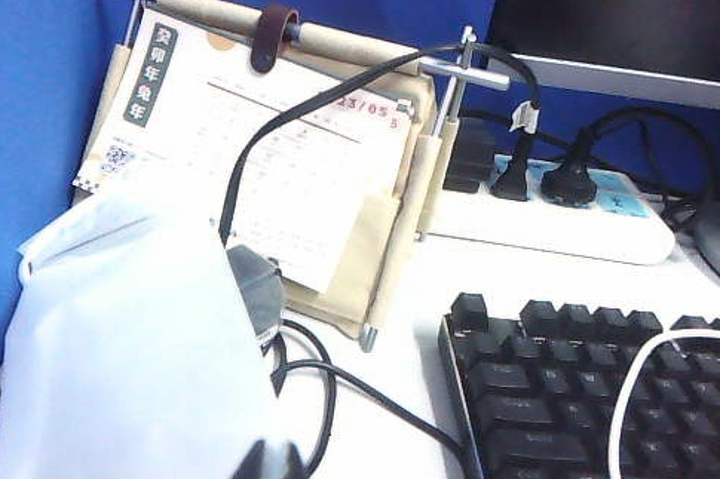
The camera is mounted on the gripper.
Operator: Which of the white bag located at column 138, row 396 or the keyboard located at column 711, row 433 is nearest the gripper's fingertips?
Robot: white bag
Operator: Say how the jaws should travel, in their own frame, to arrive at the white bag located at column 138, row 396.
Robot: 0.063 m left, 0.101 m down, 0.106 m forward
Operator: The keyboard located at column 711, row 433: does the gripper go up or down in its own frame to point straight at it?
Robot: down
